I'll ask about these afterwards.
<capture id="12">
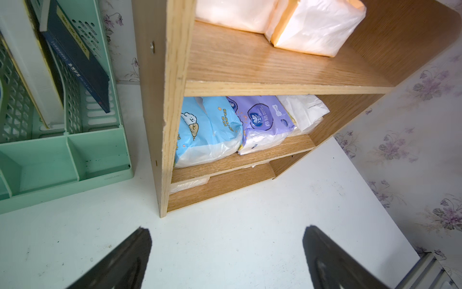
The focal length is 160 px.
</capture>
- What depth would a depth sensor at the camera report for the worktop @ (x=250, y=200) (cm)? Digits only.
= 42.3
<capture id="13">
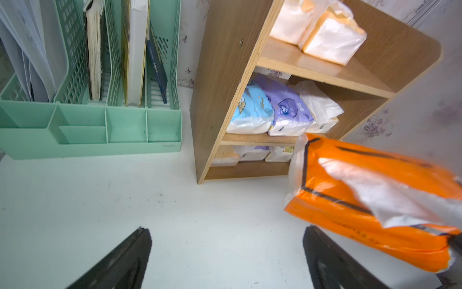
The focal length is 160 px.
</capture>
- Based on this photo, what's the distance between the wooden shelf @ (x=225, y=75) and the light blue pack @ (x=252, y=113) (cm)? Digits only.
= 8.0
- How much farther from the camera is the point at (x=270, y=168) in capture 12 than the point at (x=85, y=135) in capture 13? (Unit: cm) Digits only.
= 11.3
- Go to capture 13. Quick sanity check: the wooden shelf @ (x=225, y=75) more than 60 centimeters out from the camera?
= nope
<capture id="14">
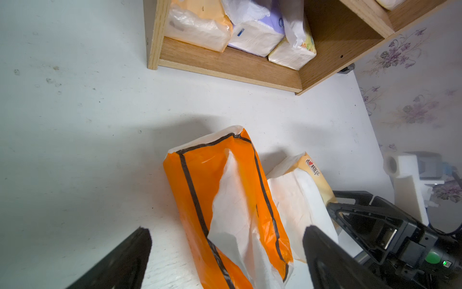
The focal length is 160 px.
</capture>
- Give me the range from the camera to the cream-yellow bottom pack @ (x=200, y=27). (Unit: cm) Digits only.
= 21.0
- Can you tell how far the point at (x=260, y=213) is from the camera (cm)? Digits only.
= 15.7
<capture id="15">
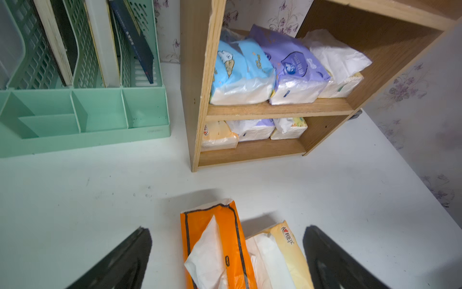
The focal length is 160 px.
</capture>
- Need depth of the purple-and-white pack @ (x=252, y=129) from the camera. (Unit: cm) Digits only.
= 37.1
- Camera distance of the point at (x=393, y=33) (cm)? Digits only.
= 25.6
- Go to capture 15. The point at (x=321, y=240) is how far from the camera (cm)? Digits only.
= 7.9
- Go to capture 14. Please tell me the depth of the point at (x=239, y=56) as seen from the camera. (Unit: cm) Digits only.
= 28.5
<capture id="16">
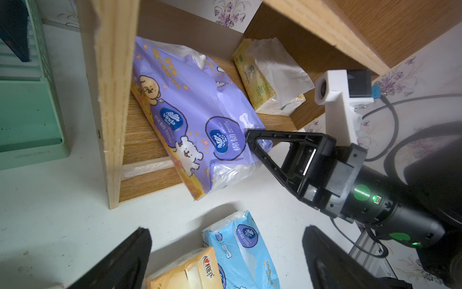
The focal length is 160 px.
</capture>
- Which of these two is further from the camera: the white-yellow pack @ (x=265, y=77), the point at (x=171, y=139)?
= white-yellow pack @ (x=265, y=77)
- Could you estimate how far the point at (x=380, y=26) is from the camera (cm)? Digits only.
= 21.9
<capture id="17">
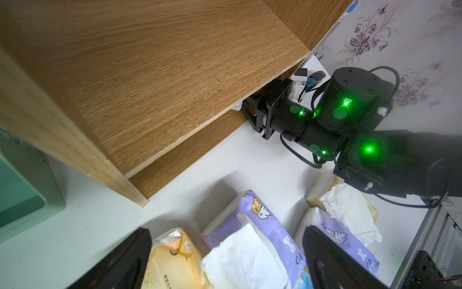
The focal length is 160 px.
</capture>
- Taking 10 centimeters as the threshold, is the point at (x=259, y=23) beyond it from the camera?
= yep
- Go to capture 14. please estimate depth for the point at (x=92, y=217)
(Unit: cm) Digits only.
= 15.3
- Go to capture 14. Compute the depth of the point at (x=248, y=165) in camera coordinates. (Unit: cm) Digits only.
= 16.0
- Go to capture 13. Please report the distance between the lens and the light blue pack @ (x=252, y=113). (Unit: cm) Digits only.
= 29.3
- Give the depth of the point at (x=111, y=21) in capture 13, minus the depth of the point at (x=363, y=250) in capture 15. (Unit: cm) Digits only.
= 5.5
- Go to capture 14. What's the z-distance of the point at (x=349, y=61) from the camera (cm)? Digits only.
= 28.7
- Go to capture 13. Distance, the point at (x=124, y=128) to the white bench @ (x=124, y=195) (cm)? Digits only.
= 15.9
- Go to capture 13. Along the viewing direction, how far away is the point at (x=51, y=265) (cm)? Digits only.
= 26.1
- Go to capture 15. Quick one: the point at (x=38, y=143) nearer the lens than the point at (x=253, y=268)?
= nope
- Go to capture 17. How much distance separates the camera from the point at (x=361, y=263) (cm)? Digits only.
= 28.1
